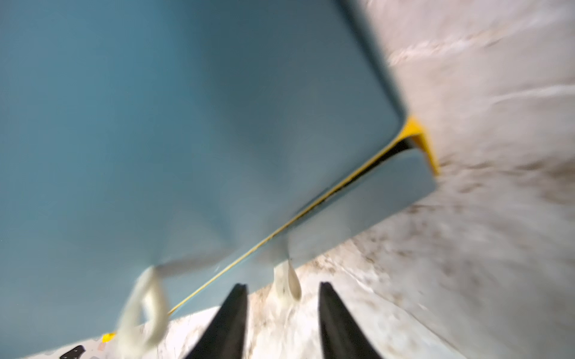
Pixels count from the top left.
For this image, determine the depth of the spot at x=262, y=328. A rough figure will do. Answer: around 18cm
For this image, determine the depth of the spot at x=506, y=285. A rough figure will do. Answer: around 9cm
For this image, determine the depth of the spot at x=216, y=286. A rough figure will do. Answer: around 12cm
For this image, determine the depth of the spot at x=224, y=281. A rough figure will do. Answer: around 12cm
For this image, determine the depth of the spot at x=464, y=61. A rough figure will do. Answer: around 11cm
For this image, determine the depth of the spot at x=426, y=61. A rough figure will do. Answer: around 13cm
